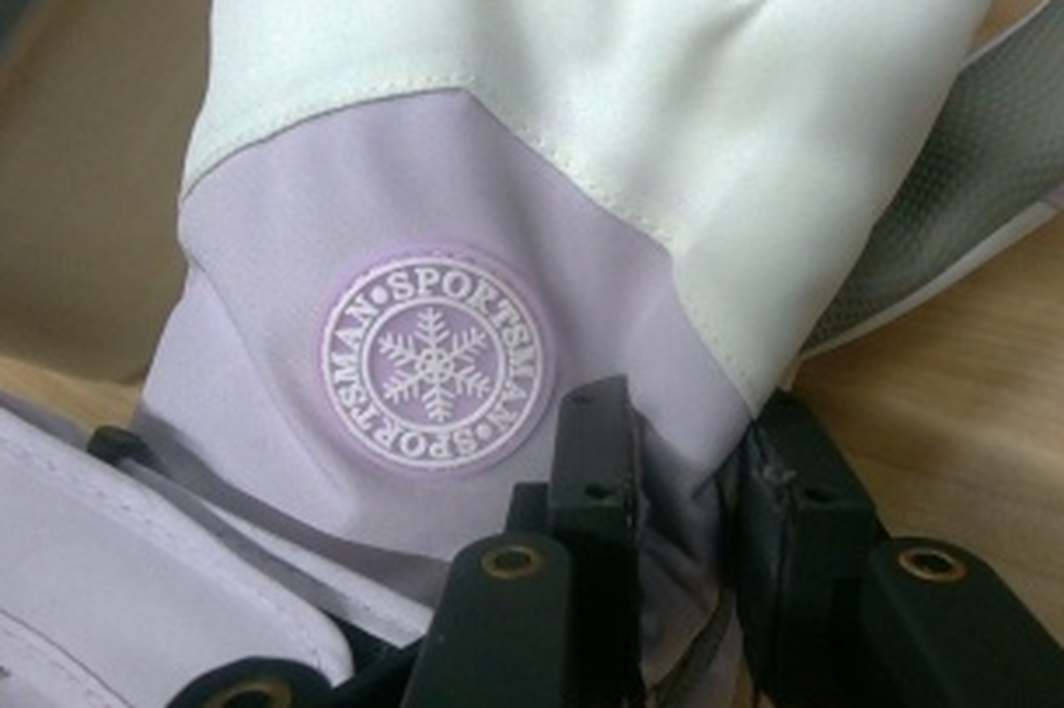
- How much is the width of the snowflake badge?
A. 4.9 inches B. 2.2 inches C. 1.0 inches D. 0.5 inches
- C
